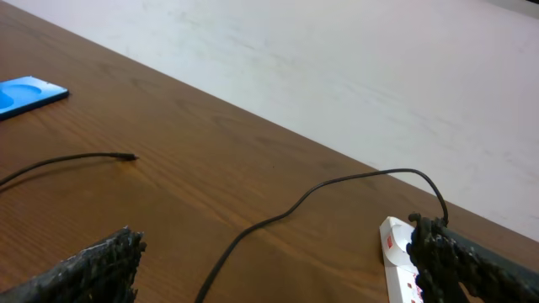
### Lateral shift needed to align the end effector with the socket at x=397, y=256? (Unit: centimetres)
Right 15.6 centimetres

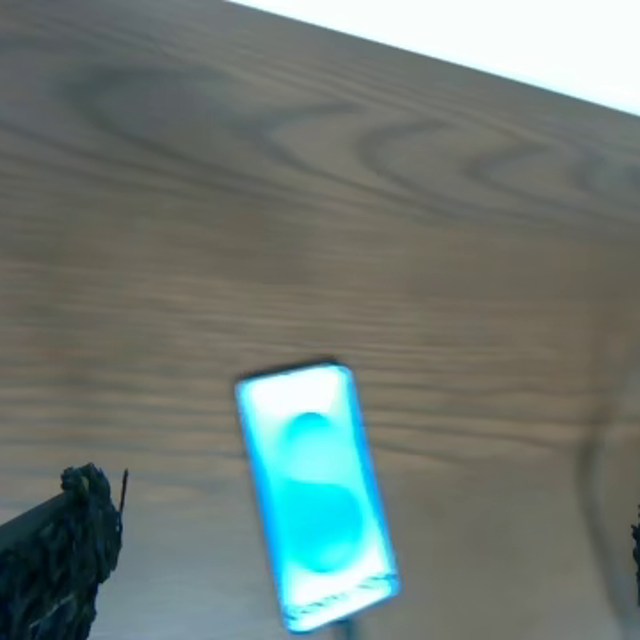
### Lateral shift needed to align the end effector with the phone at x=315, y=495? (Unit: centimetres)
Left 4.1 centimetres

